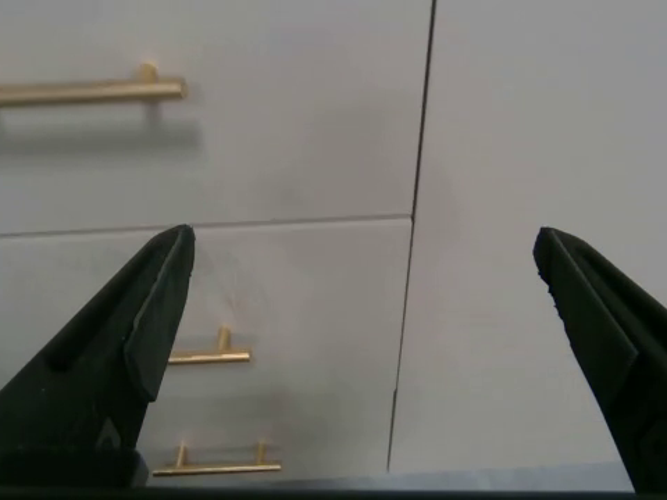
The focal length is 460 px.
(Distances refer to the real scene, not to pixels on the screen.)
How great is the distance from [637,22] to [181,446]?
62.6cm

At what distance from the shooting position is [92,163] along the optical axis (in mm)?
292

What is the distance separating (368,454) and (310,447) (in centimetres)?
9.1

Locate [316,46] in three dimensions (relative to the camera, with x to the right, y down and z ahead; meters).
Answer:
(-0.010, -0.114, 0.253)

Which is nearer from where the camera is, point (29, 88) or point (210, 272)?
point (29, 88)

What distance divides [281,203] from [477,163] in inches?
5.50

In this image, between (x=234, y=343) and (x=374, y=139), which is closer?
(x=374, y=139)

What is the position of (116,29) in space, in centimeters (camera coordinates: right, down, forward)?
(-11.5, -11.6, 23.8)

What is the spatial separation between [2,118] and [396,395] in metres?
0.447

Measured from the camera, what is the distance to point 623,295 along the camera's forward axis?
0.094 metres

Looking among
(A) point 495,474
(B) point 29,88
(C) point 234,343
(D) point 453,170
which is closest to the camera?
(B) point 29,88

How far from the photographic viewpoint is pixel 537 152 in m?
0.311

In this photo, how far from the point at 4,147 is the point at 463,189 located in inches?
11.90

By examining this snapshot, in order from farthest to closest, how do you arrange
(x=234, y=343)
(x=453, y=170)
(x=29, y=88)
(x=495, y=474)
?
(x=495, y=474)
(x=234, y=343)
(x=453, y=170)
(x=29, y=88)

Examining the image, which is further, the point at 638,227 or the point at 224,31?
the point at 638,227

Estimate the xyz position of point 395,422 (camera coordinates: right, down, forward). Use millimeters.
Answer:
(79, 221, 579)

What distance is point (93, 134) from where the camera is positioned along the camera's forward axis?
278mm

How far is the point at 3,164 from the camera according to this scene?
0.940ft

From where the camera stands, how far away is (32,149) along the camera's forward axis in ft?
0.922

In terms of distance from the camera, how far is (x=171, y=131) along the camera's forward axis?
0.923 ft

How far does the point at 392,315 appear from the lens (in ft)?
1.380

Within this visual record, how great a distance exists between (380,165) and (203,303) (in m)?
0.194

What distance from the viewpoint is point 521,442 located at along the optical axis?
652mm
